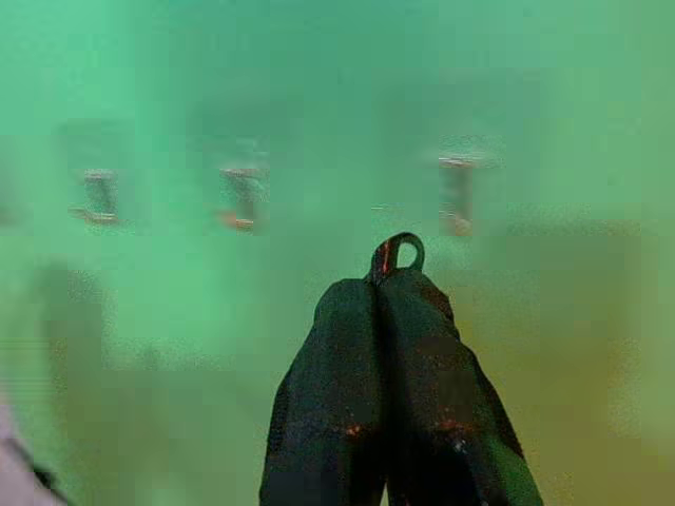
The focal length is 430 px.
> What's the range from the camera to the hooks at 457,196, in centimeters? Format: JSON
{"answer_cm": 14.4}
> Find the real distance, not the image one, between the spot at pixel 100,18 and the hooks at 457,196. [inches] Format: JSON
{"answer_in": 6.8}
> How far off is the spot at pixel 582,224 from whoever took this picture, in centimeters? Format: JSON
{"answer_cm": 13.1}
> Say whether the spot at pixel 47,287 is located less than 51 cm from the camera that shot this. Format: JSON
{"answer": true}
